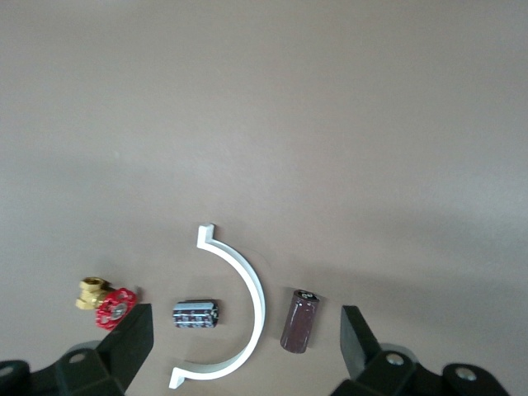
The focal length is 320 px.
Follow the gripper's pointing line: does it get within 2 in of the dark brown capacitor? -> Nope
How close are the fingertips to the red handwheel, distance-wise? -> 10.7 in
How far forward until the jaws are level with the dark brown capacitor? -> 6.8 in
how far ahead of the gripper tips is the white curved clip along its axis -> 7.2 in
